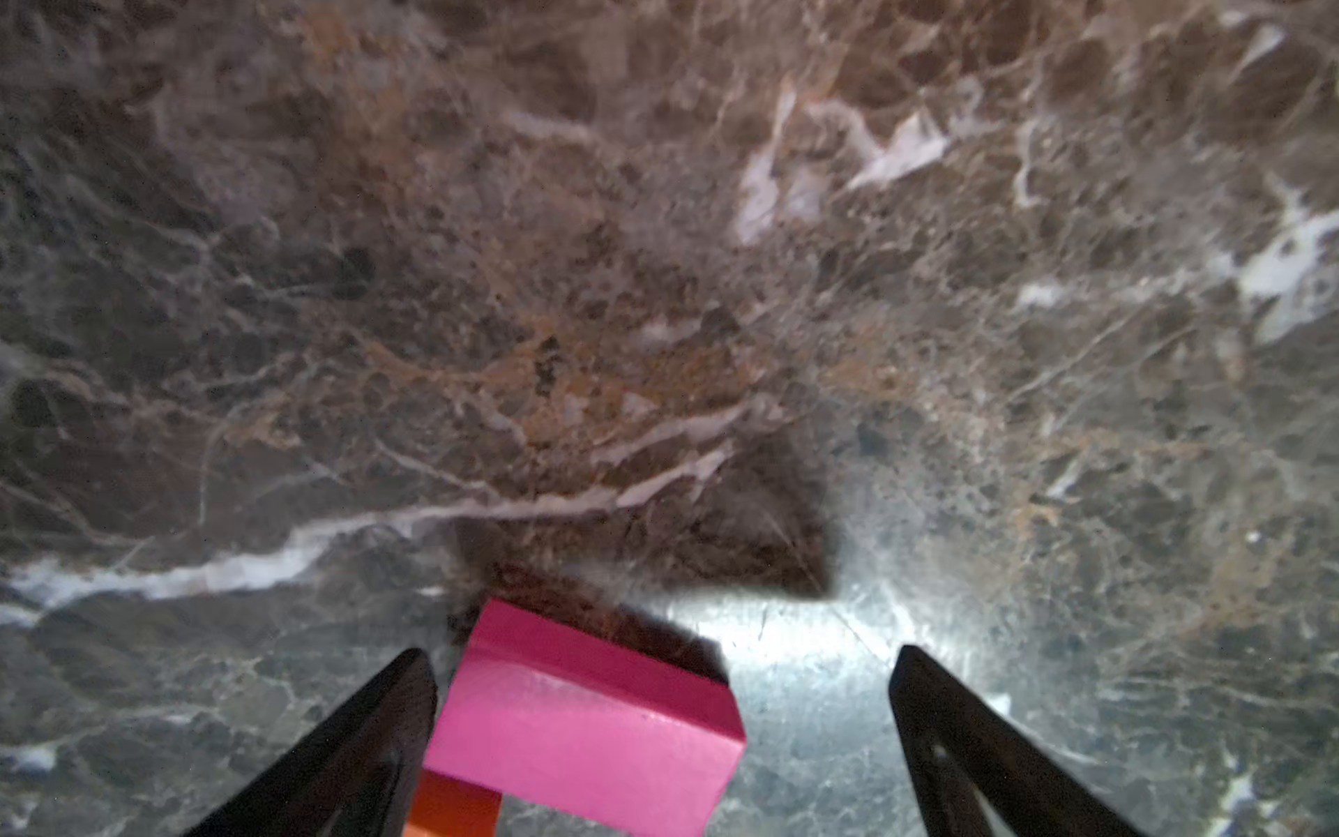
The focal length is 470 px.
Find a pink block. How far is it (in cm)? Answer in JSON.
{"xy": [574, 725], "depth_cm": 9.1}
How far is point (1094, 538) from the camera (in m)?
0.109
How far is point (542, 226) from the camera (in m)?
0.090
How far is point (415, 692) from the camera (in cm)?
8.9
